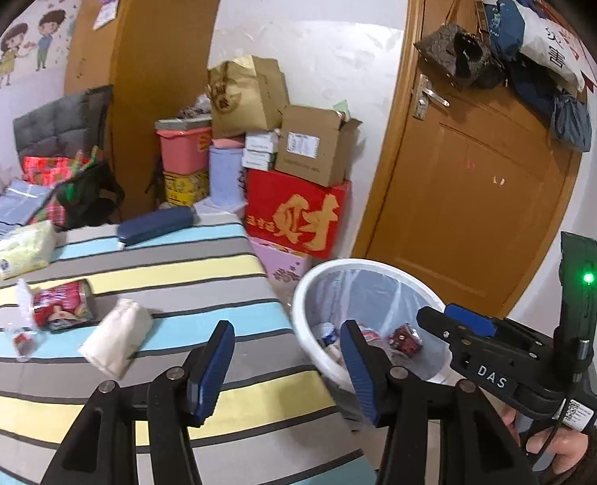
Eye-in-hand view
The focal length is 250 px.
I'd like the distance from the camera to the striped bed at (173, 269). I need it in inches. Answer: 12.2 inches.
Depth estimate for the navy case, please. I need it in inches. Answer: 14.2 inches.
